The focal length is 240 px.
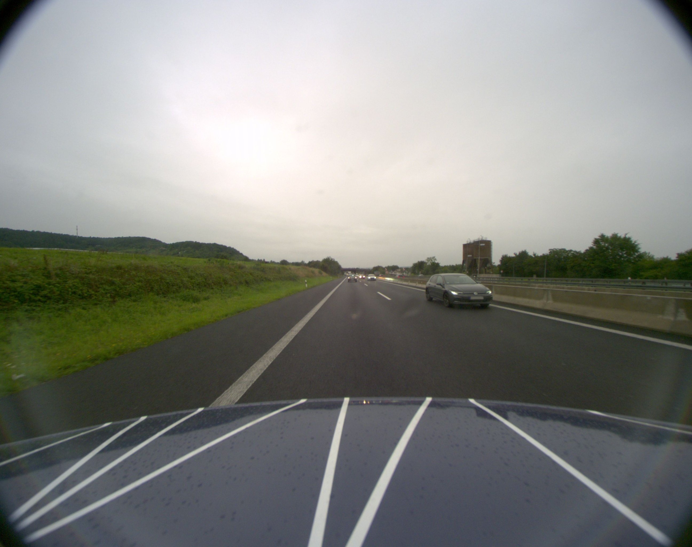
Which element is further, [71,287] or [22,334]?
[71,287]

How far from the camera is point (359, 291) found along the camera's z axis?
22.7 metres

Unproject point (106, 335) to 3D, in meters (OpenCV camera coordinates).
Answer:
(-7.19, 1.77, 7.24)

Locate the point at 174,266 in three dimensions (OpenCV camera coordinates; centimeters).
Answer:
(-1132, -60, 1592)

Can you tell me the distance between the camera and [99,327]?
7733mm

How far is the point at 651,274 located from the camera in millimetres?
68588

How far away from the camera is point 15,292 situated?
7.16 metres

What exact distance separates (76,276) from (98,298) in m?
1.08

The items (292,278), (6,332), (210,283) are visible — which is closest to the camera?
(6,332)

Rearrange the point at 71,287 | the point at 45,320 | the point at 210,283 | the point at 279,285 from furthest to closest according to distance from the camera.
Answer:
the point at 279,285 → the point at 210,283 → the point at 71,287 → the point at 45,320

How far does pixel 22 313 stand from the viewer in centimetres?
693

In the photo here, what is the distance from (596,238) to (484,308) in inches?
3028

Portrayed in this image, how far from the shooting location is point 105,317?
28.1 ft

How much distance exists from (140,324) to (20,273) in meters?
4.17

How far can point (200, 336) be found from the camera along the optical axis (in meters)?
7.15

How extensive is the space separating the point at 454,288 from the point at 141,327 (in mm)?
12418

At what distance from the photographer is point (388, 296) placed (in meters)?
16.8

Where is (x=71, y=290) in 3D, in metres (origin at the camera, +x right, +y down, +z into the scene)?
(-9.78, 0.52, 8.63)

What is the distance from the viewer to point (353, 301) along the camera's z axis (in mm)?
14363

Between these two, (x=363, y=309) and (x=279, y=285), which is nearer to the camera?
(x=363, y=309)

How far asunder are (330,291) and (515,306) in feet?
52.6

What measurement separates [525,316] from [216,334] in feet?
33.4
